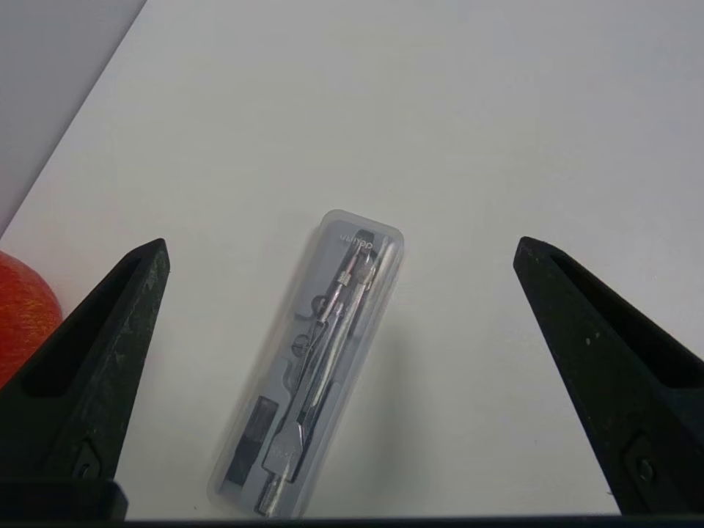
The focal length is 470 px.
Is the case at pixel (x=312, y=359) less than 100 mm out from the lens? no
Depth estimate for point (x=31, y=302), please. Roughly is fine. About 186 mm.
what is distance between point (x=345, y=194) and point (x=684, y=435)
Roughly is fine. That's roughly 167 mm.
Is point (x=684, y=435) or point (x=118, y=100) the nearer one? Point (x=684, y=435) is closest.
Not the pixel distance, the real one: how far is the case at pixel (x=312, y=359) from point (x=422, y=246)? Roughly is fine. Just about 68 mm.
